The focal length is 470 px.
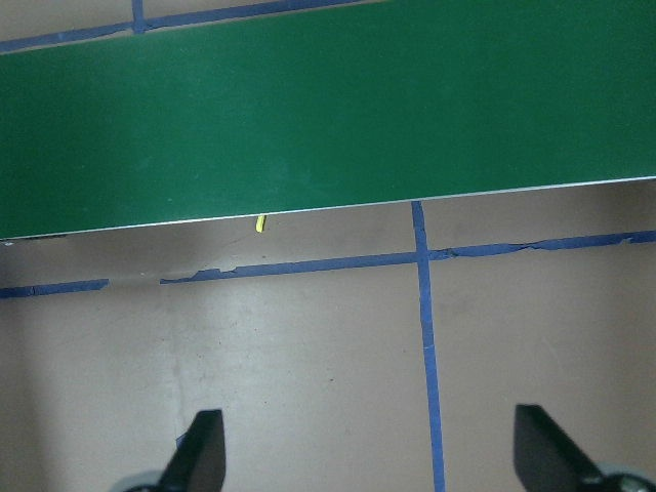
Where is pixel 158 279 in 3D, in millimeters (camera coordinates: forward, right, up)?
(460, -169, -33)

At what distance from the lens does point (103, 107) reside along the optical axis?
379mm

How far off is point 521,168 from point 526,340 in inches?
6.77

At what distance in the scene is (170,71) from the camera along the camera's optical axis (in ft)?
1.220

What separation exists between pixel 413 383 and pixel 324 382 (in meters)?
0.084

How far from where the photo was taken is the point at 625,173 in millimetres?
342

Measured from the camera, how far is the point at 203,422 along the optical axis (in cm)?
13.5

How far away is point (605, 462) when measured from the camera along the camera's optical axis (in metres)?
0.438

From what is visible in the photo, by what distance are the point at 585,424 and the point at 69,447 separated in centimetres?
50.5

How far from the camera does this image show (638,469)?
17.16 inches

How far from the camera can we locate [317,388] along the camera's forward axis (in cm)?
45.5

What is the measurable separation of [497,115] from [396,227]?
0.436ft

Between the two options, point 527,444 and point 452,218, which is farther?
point 452,218

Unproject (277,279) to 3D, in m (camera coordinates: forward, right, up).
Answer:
(0.450, -0.052, -0.032)

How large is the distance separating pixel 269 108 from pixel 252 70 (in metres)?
0.032

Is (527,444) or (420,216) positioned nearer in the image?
(527,444)

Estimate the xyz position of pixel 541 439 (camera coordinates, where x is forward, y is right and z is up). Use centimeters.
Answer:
(12.5, 5.5, -5.1)

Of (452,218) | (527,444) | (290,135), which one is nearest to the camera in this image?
(527,444)

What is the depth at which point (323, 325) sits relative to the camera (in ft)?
1.476

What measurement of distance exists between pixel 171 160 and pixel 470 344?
0.309 m

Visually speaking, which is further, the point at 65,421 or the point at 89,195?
the point at 65,421

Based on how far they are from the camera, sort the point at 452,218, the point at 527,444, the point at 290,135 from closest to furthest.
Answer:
the point at 527,444 < the point at 290,135 < the point at 452,218

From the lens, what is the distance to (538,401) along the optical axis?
0.439 meters
